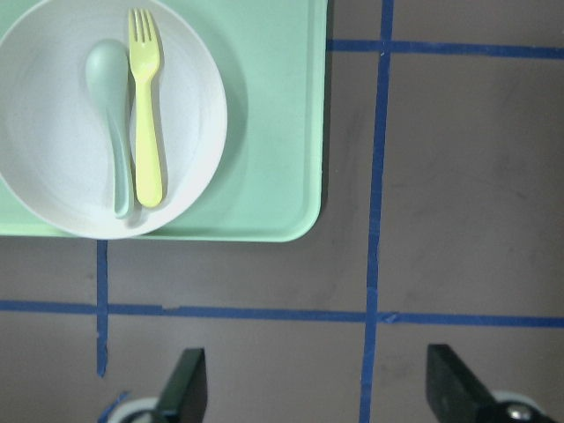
If you stood where the camera is, facing the same way, which way, right or left, would you turn your head to look straight at the fork @ column 144, row 50?
1: right
2: left
Answer: 2
Scanning this image left to right, as in English, would you reach the spoon @ column 107, row 62 after or before the centre?
1: before
2: after
Answer: 1
